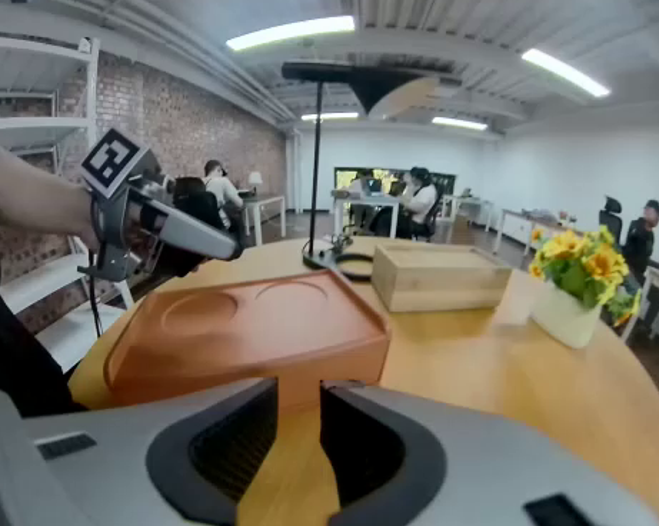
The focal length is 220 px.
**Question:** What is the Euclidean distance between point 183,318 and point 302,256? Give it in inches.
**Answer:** 15.9 inches

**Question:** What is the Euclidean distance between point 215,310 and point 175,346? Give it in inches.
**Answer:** 2.3 inches

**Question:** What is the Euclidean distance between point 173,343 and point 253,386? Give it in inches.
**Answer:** 4.8 inches

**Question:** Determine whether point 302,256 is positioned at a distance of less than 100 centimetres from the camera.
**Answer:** yep

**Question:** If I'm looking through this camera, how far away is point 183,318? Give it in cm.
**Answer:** 18.7 centimetres

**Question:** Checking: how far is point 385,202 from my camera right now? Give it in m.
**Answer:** 2.645 metres

